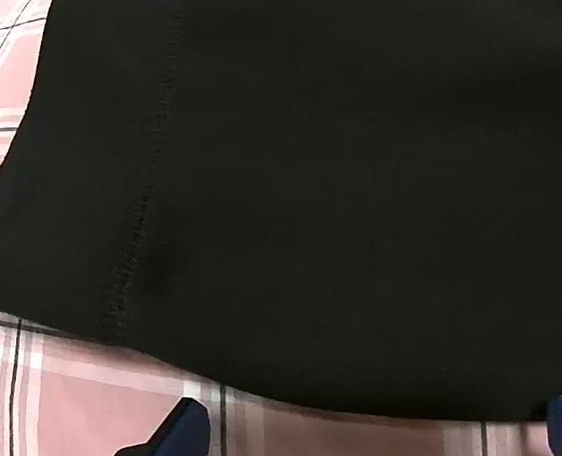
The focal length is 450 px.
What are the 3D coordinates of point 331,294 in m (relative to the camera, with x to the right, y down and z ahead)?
(0.016, 0.021, 0.142)

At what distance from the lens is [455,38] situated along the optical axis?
16.8 centimetres

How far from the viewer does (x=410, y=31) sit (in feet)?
0.56

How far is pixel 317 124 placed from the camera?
16.5 centimetres

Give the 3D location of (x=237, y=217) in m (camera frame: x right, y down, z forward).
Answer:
(-0.015, -0.004, 0.154)

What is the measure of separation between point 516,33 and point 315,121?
0.330ft

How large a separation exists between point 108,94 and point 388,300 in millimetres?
143

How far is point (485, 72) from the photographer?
0.533 ft

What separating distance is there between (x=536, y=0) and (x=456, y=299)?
0.528ft

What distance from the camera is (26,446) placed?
5.34 inches

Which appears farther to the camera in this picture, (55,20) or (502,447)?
(55,20)

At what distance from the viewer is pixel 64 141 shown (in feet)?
0.57

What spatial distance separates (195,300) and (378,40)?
124mm

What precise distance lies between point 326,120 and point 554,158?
0.09 meters

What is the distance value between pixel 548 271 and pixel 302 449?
0.10 metres

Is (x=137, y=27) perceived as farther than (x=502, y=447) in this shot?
Yes

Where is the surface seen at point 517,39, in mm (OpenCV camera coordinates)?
(99, -87, 165)

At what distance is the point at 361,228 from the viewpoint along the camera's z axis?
0.490 ft

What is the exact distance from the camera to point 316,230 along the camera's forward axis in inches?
5.93

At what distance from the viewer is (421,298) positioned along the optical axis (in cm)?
13.9
